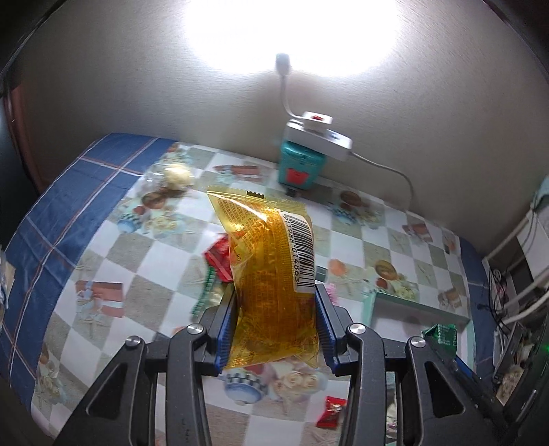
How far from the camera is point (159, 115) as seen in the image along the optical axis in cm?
39.2

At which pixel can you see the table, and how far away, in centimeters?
[144, 288], 23.5 centimeters

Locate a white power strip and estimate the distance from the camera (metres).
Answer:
[319,137], 0.323 metres

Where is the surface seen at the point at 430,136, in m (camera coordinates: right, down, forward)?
(0.325, -0.206, 0.310)

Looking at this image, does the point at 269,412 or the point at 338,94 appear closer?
the point at 269,412

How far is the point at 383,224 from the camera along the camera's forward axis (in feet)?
1.325

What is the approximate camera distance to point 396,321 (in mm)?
274

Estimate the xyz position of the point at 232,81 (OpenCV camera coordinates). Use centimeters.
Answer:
(-8.0, -29.8, 32.3)

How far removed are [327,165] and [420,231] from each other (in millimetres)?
273

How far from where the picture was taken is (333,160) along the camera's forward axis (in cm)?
41.6

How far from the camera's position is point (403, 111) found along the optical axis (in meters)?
0.294

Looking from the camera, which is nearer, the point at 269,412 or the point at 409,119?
the point at 269,412

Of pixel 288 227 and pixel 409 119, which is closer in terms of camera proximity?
pixel 288 227

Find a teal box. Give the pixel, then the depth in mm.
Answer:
[300, 168], 366 mm

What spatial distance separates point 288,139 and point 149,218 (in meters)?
0.274

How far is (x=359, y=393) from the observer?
0.044 m

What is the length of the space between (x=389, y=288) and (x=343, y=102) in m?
0.343

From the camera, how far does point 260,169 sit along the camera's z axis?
0.425 meters

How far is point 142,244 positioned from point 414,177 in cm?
55.1

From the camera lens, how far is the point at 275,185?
1.327 feet
